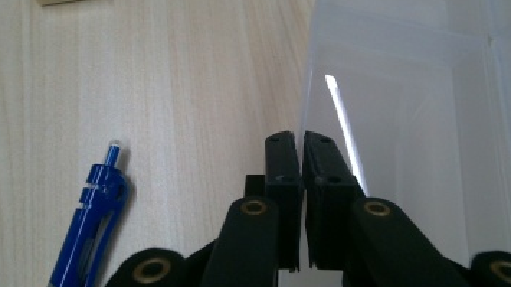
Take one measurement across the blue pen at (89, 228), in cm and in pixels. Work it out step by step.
True size ~ 1.5 cm
Endpoints: (71, 221), (110, 236)
Apparent size = sqrt((110 - 71)**2 + (236 - 221)**2) = 42 px
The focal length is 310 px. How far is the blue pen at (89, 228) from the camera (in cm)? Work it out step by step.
Distance = focal length * true size / apparent size = 310 * 1.5 / 42 = 11.1 cm
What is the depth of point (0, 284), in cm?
11.5
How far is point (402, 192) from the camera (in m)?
0.10
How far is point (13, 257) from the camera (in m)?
0.12
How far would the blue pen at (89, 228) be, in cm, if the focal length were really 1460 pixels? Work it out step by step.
Distance = focal length * true size / apparent size = 1460 * 1.5 / 42 = 52.1 cm
